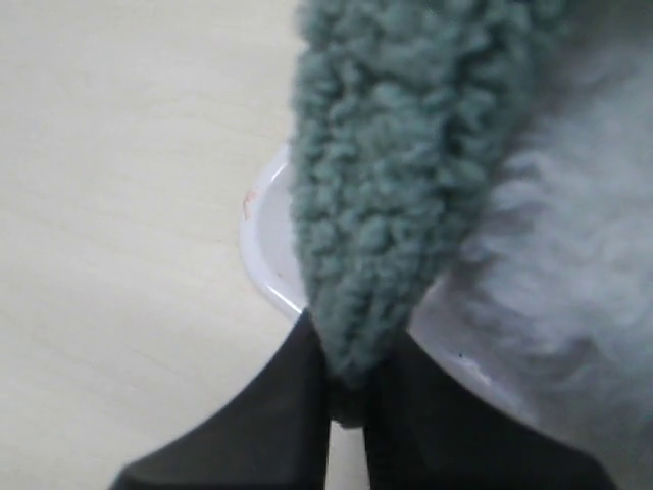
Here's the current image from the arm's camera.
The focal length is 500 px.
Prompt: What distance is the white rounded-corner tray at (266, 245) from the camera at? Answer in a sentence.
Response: The white rounded-corner tray at (266, 245) appears at a camera distance of 17.1 centimetres.

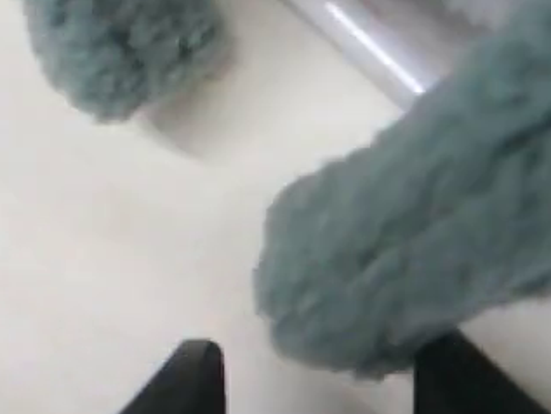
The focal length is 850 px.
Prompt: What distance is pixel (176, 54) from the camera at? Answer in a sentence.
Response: Pixel (176, 54) appears at a camera distance of 13.9 centimetres.

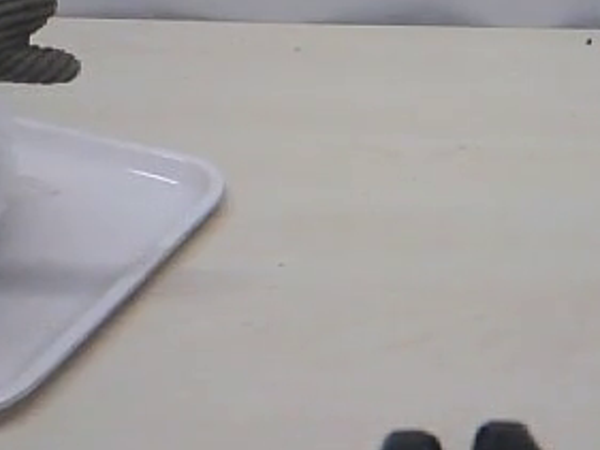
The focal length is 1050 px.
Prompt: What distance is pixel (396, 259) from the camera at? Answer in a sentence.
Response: Pixel (396, 259) appears at a camera distance of 46.7 centimetres.

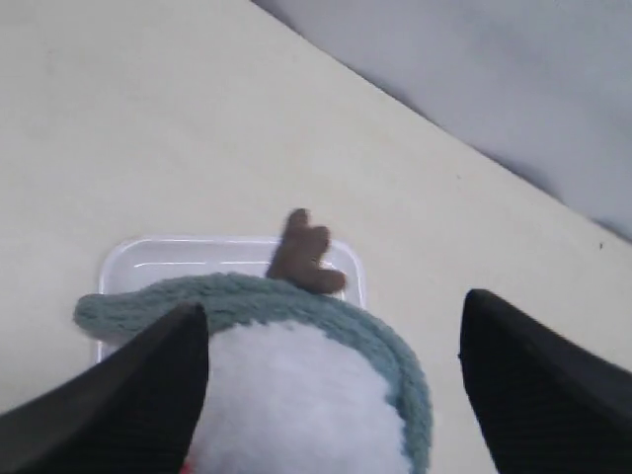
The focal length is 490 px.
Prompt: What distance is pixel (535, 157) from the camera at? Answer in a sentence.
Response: Pixel (535, 157) appears at a camera distance of 48.9 centimetres.

